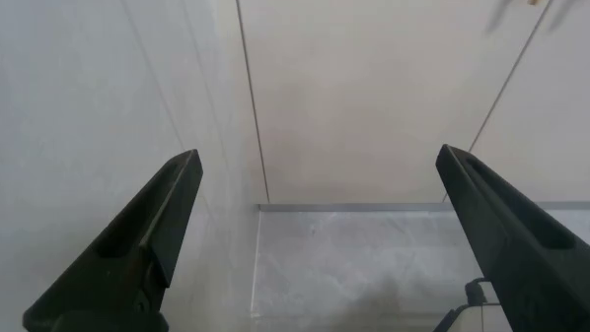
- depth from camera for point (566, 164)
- Close to 64.0 cm.
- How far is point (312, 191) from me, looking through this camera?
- Point (312, 191) sits about 68.7 cm away.
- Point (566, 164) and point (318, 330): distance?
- ~61.3 cm
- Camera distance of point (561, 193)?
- It's 72.6 cm away.
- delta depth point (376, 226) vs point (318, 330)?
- The gap is 14.9 cm.
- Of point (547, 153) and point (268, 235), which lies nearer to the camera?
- Point (547, 153) is nearer the lens.
